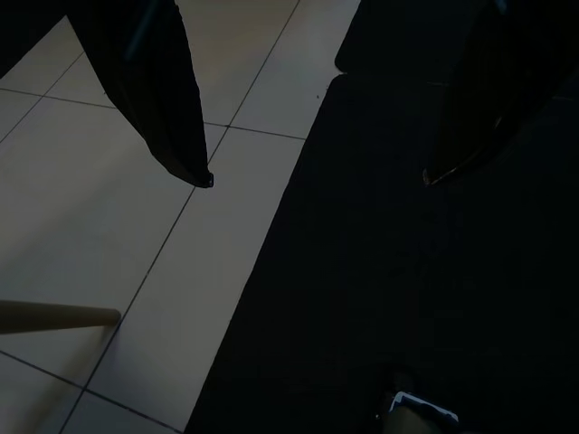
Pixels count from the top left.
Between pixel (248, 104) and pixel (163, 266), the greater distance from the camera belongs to pixel (248, 104).
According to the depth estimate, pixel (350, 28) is 0.827 m from the camera.
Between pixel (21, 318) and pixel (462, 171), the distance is 0.447 m.
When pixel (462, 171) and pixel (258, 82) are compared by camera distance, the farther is pixel (258, 82).
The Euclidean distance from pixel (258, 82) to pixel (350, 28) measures 0.258 m.
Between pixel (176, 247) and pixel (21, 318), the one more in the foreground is pixel (21, 318).
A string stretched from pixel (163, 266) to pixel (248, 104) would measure 0.385 m.
